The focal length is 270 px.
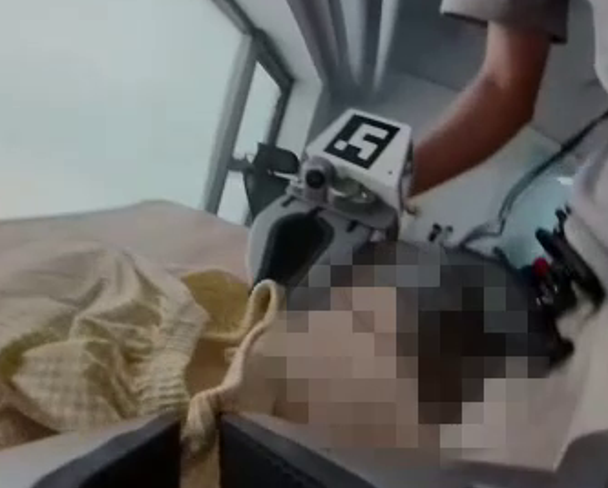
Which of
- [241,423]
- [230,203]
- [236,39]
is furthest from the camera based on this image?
[230,203]

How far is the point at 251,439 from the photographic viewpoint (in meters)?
0.075

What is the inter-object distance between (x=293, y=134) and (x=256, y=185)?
1.103 metres

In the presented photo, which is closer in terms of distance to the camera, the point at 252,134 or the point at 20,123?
the point at 20,123

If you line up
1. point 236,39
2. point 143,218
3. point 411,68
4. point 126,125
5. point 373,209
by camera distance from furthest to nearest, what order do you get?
point 411,68, point 236,39, point 126,125, point 143,218, point 373,209

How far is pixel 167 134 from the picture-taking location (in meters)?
1.182

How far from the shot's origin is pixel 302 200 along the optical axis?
271mm

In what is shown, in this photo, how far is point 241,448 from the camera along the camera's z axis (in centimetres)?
7.6

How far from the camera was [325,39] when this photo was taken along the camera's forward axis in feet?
6.329

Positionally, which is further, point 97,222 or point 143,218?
point 143,218

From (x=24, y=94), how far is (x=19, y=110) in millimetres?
52

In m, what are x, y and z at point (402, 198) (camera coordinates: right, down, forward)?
(0.087, -0.040, 0.257)

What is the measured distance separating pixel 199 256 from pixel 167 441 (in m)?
0.447

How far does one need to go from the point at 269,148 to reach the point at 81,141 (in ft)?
3.700

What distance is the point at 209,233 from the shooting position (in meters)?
0.643

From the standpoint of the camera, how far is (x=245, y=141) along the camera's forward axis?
2032mm

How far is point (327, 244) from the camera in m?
0.241

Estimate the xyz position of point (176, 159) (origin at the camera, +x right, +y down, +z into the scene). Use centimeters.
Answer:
(-64.1, -46.6, 133.1)

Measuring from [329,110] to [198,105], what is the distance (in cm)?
204.4

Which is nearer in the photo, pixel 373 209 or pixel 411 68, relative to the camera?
pixel 373 209

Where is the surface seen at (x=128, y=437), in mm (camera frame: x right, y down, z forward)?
(-50, 62, 61)

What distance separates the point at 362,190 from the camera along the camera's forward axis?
0.251 metres

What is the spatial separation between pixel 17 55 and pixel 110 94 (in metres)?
0.376
